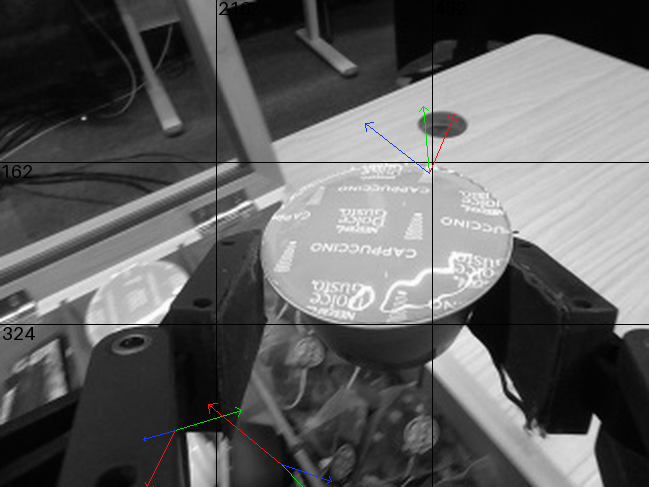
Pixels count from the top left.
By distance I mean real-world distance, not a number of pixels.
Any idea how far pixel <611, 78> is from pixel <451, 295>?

54.5 cm

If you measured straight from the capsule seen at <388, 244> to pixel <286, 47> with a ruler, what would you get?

236.8 cm

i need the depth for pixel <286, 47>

223.1 cm

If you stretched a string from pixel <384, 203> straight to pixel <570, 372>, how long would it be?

5.0 cm

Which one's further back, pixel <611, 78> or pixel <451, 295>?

Pixel <611, 78>

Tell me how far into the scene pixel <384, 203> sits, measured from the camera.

10.0 cm

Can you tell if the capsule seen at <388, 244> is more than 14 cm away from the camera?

No

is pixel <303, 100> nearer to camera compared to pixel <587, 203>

No

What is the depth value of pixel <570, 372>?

7.3 cm

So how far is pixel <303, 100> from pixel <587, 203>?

163.9 cm

